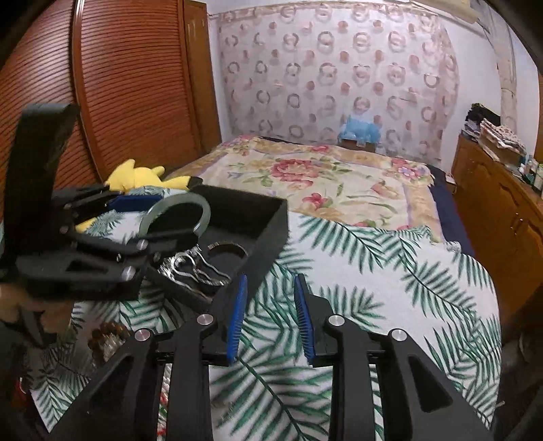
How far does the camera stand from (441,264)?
7.37 inches

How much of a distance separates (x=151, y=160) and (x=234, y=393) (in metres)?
1.17

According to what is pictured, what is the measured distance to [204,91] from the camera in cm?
172.8

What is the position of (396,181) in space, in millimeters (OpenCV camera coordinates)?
(643, -243, 910)

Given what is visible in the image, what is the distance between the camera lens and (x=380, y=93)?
4.417ft

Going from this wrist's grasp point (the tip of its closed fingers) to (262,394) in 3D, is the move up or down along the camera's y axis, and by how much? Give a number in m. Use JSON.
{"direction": "down", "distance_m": 0.090}

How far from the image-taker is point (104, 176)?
72.3 centimetres

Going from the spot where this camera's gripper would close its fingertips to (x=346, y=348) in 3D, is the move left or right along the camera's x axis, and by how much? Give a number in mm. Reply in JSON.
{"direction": "right", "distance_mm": 25}

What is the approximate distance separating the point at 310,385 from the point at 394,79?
6.658ft

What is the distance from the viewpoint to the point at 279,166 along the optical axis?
109.5 cm

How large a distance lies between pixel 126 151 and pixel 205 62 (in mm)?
1539

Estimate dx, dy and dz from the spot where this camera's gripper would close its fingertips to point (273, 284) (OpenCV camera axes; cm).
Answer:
(0.2, 1.8, 7.3)

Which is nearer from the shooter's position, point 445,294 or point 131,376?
point 131,376

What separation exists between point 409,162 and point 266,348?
134.4 cm

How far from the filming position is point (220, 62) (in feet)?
5.43

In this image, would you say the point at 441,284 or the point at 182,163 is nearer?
the point at 441,284

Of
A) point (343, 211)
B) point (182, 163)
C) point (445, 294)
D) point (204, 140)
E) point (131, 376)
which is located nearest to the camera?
point (131, 376)

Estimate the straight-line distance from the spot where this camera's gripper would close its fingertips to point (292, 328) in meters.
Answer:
0.06

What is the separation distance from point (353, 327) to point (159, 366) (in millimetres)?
79

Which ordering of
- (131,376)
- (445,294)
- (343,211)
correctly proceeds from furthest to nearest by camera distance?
(343,211), (445,294), (131,376)

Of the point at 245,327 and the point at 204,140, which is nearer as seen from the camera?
the point at 245,327

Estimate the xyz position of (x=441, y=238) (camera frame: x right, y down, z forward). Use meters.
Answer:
(0.632, 0.037, 0.581)

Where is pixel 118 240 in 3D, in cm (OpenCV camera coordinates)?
(-24.6, 1.9, 27.5)

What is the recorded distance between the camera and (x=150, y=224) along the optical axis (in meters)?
0.18

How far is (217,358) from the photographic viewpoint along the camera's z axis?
65 millimetres

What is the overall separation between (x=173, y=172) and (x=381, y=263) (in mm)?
1061

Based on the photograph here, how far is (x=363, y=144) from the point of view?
1.56 metres
